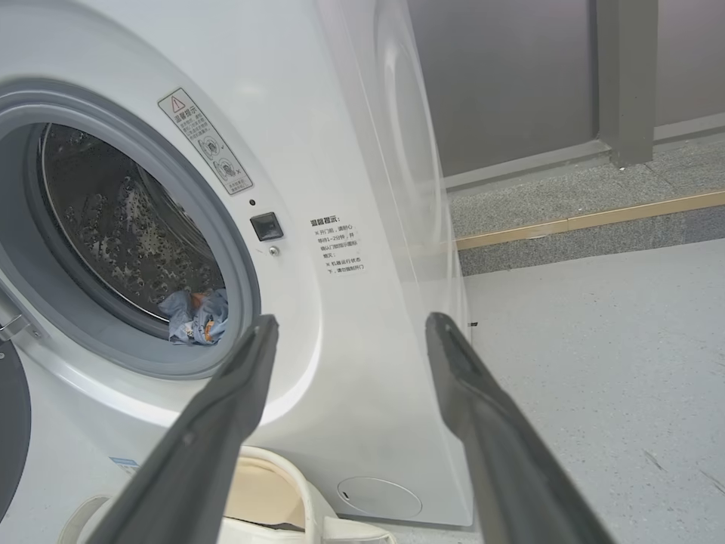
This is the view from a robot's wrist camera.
measured depth of pixel (118, 103): 27.2 centimeters.
measured depth of pixel (714, 319): 64.7 centimeters.
measured depth of pixel (295, 316): 35.3 centimeters.
measured depth of pixel (714, 155): 89.5 centimeters.
